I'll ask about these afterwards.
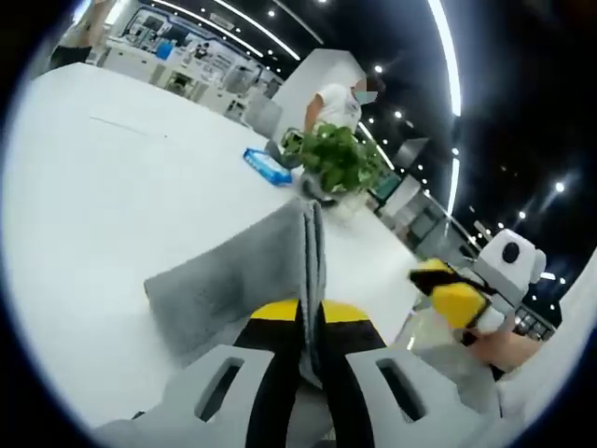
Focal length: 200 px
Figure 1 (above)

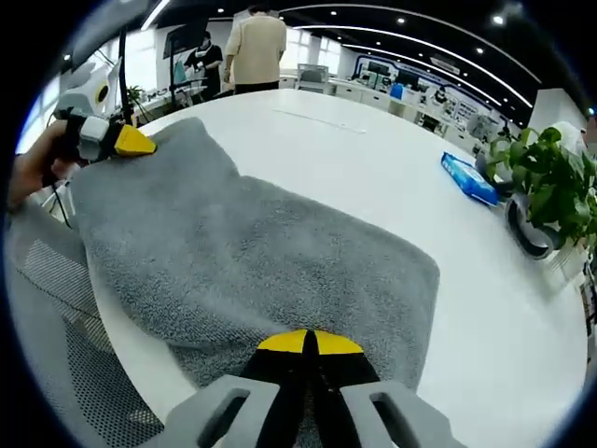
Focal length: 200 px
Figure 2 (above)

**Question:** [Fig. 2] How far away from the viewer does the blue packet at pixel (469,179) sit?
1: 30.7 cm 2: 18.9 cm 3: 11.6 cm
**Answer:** 1

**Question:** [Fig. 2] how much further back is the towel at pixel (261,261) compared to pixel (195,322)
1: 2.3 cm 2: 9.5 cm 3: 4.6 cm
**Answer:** 3

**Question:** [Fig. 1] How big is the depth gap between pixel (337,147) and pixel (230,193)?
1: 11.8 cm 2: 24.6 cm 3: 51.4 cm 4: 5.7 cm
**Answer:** 2

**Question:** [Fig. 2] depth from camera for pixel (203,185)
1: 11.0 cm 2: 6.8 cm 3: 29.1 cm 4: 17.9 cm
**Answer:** 4

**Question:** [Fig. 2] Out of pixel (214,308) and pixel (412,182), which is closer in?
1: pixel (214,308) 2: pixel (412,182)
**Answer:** 1

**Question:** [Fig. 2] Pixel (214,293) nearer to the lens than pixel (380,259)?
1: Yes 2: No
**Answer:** 1

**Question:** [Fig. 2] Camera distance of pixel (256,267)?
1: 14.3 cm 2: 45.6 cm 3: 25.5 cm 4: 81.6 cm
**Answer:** 1

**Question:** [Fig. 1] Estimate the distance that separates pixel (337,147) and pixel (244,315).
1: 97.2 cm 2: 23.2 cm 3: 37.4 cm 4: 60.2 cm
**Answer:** 4

